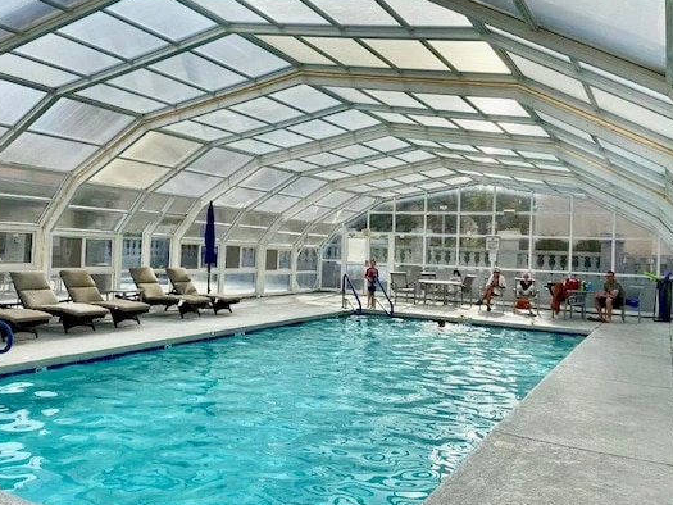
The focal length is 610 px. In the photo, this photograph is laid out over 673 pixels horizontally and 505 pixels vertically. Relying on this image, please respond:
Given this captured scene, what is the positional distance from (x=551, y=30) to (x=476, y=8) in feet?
2.57

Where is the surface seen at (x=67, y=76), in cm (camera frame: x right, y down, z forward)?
(-440, -288, 973)

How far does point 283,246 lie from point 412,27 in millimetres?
14496

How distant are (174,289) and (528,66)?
978 centimetres

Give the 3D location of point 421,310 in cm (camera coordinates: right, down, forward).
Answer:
(238, 164, 1738)

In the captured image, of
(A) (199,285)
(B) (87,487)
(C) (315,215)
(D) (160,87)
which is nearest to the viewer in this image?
(B) (87,487)

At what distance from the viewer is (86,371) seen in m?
8.46

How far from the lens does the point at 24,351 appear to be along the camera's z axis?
8.50 meters

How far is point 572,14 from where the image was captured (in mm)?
4962

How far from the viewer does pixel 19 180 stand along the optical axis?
11.7 metres

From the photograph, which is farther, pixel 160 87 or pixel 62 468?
pixel 160 87

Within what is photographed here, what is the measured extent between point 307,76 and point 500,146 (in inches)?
206

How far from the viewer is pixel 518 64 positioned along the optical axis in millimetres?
8061

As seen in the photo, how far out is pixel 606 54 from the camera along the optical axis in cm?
543

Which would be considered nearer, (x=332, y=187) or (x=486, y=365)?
(x=486, y=365)

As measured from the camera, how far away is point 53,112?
10668 millimetres

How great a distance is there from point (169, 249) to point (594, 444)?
1335 centimetres

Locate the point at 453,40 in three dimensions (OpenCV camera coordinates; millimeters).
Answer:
(1445, -2637, 7601)

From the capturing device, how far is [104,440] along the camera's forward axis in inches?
225

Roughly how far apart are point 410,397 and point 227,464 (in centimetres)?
336

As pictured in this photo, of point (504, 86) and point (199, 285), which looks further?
point (199, 285)

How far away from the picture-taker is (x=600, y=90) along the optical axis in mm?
6611

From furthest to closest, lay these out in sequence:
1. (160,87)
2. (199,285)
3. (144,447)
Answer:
1. (199,285)
2. (160,87)
3. (144,447)
